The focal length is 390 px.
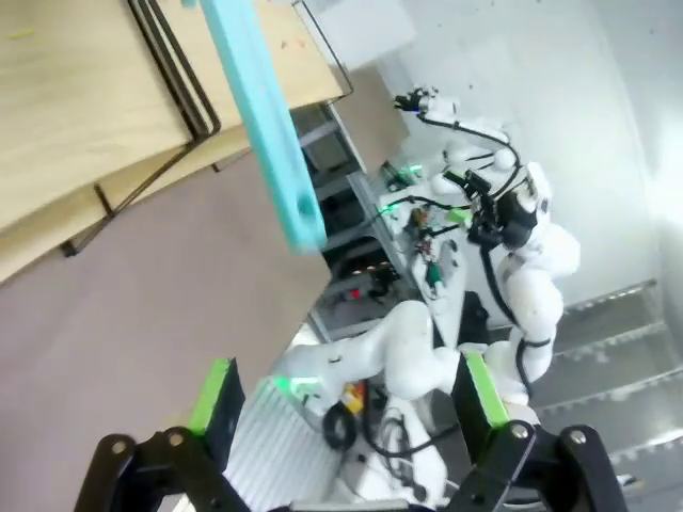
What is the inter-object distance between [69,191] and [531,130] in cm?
327.8

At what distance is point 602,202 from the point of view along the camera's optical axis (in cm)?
282.8

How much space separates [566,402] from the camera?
8.627 feet

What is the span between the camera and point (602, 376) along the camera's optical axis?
2612mm

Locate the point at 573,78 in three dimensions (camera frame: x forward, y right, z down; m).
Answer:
(2.434, 1.832, -1.455)

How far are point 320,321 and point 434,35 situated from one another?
2.379m

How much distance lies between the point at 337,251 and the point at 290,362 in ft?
4.908

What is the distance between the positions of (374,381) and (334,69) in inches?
59.75

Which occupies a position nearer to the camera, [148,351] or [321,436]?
[148,351]

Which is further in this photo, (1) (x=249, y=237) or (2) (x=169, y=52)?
(1) (x=249, y=237)

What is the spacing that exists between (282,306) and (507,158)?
137.4 cm

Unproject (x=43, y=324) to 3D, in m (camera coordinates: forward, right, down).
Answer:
(0.414, -0.410, 0.086)

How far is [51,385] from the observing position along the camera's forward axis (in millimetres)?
399

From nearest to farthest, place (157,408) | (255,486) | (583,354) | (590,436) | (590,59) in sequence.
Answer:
(590,436) < (157,408) < (255,486) < (590,59) < (583,354)

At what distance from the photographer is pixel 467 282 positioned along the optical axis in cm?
336.3

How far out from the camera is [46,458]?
0.353m

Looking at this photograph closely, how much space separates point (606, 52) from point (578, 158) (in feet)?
3.103

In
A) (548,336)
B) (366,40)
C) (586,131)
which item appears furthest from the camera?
(586,131)

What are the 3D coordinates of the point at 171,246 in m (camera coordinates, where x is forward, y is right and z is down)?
(0.655, -0.309, -0.028)

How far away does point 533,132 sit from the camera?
9.158 ft

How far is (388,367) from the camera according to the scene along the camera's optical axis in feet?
2.823

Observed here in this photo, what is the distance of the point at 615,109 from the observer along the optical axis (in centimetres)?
240.1
